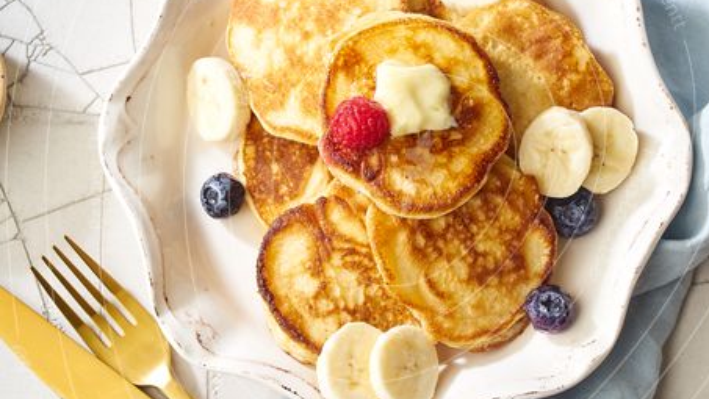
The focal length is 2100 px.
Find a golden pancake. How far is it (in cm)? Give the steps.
Pixel: (428, 150)
Edge pixels: (398, 14), (437, 215)
Apparent size = √((437 - 398)² + (215 - 14)²) = 205 px
Physical size ≈ 7.9 cm
Depth = focal length × physical size / apparent size = 2100 × 7.9 / 205 = 80.9 cm
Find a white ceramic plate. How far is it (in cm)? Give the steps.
Pixel: (229, 248)
Edge pixels: (102, 154), (680, 121)
Apparent size = √((680 - 102)² + (154 - 121)²) = 579 px
Physical size ≈ 23.6 cm
Depth = focal length × physical size / apparent size = 2100 × 23.6 / 579 = 85.6 cm
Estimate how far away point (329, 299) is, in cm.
83.7
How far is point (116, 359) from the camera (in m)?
0.87
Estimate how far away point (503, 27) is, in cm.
84.2
